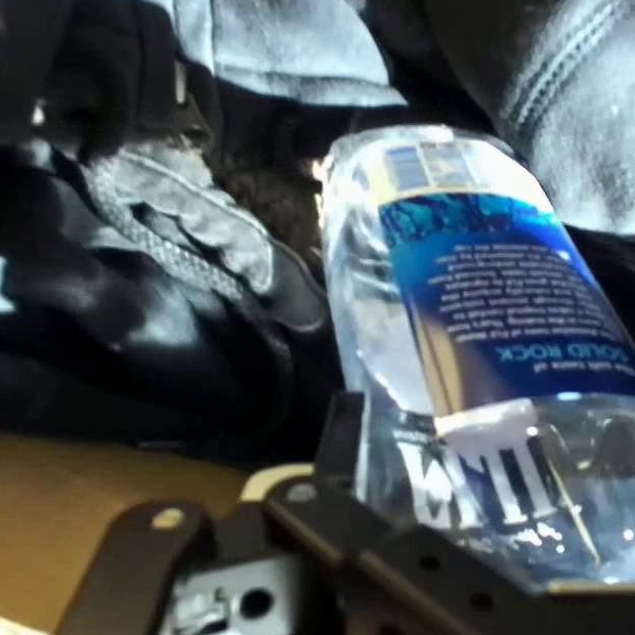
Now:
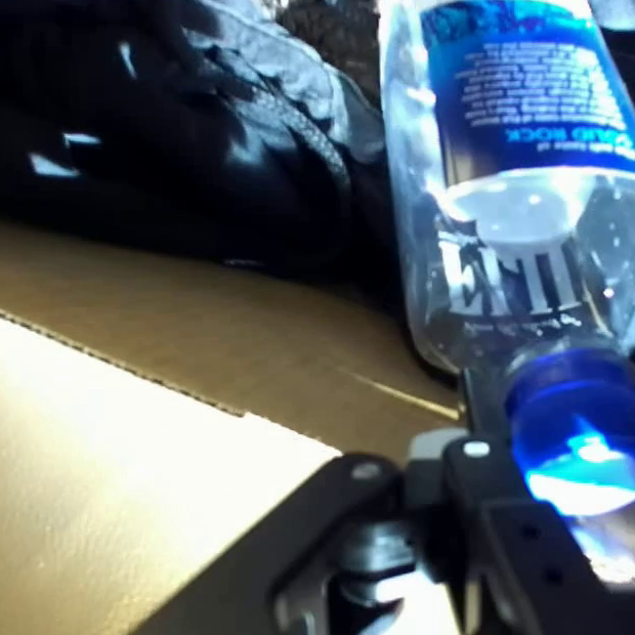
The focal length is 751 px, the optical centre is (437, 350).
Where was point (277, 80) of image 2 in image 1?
[218, 251]
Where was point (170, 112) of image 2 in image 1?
[94, 281]
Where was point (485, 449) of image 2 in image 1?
moved
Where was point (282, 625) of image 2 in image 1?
on the gripper
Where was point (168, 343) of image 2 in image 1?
hidden
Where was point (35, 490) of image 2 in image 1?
out of view
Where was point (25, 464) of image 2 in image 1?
out of view
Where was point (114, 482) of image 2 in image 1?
out of view
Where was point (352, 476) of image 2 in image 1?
on the gripper
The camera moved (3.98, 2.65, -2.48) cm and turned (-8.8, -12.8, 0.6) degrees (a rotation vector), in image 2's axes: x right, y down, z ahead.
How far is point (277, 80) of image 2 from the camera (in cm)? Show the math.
Match in image 1: (218, 251)
Lens distortion: small
Without the rotation = (218, 251) rotated by (8.8, 12.8, -0.6) degrees = (386, 138)
Shift in x = 386 - 277 = 109 px
Pixels from centre = 386 - 437 = -51 px
Depth = (focal length * move right - pixels from centre * move ahead) / shift = (751 * 3.98 - (-51) * (-2.48)) / 109 = (2988.98 - 126.48) / 109 = 2862.5 / 109 = 26.3 cm
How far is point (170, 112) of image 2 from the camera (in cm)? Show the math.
Match in image 1: (94, 281)
Lens distortion: small
Without the rotation = (94, 281) rotated by (8.8, 12.8, -0.6) degrees = (274, 174)
Shift in x = 274 - 170 = 104 px
Pixels from centre = 274 - 437 = -163 px
Depth = (focal length * move right - pixels from centre * move ahead) / shift = (751 * 3.98 - (-163) * (-2.48)) / 104 = (2988.98 - 404.24) / 104 = 2584.74 / 104 = 24.9 cm
